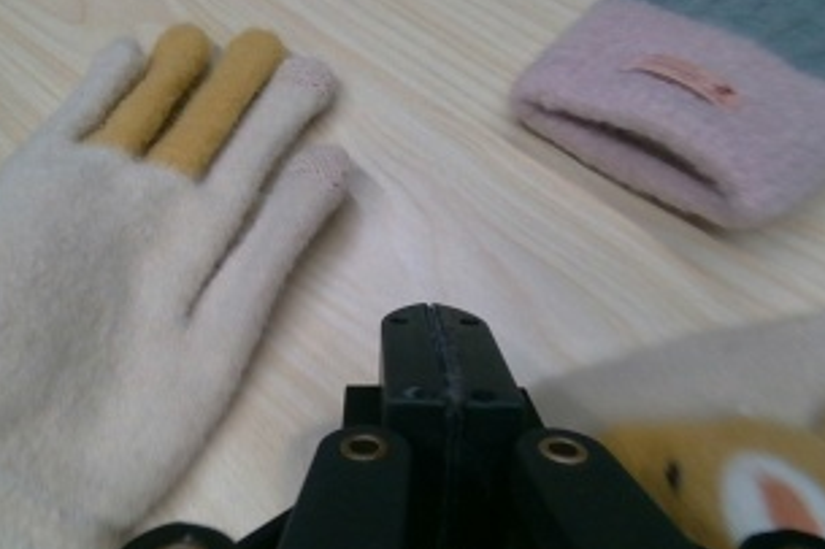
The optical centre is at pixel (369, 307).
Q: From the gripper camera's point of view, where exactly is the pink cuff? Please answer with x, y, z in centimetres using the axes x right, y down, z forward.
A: [7.7, -5.2, 14.9]
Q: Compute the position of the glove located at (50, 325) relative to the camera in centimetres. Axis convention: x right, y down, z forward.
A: [-7.6, 0.4, 14.0]
